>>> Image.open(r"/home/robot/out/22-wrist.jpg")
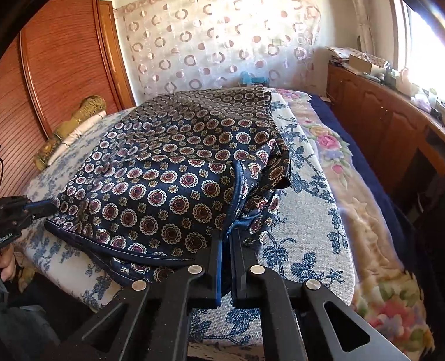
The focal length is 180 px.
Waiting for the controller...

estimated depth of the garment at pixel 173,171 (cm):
16.7
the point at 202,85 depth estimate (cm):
190.7
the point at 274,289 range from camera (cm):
5.9
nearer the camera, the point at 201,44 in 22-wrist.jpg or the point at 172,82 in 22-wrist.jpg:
point at 201,44 in 22-wrist.jpg
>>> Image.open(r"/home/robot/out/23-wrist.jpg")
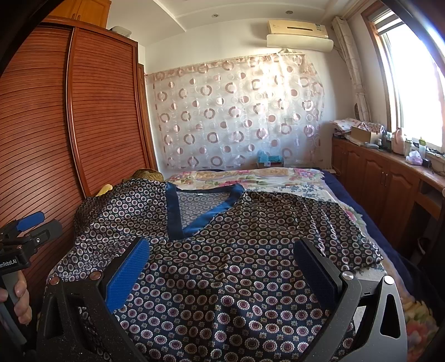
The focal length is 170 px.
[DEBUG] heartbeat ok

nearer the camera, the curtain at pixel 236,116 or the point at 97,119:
point at 97,119
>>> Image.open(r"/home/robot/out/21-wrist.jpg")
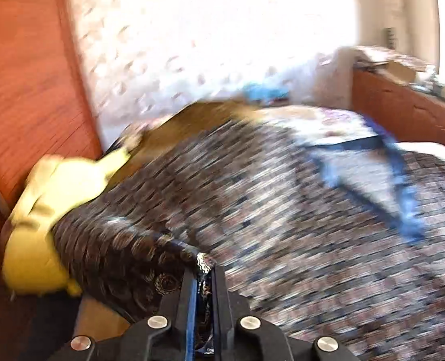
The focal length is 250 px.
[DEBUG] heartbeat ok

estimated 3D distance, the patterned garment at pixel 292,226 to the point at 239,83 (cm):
194.3
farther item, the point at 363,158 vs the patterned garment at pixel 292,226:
point at 363,158
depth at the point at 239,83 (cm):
198.0
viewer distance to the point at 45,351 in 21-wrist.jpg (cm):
31.7
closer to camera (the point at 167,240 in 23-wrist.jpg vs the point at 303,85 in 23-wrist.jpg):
point at 167,240 in 23-wrist.jpg
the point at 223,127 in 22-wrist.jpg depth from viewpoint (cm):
21.0
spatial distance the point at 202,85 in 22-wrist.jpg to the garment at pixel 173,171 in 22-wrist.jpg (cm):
207.1
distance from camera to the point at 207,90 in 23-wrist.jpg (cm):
192.9
